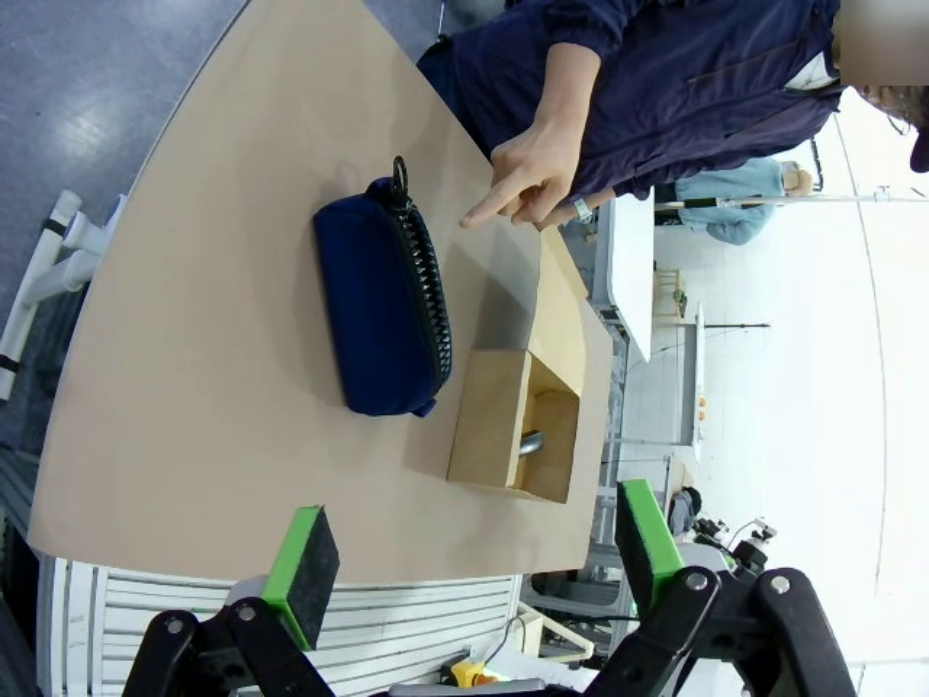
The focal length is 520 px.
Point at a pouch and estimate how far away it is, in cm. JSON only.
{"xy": [381, 305], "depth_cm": 46.2}
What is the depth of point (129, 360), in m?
0.313
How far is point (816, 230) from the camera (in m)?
4.058
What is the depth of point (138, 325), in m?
0.319
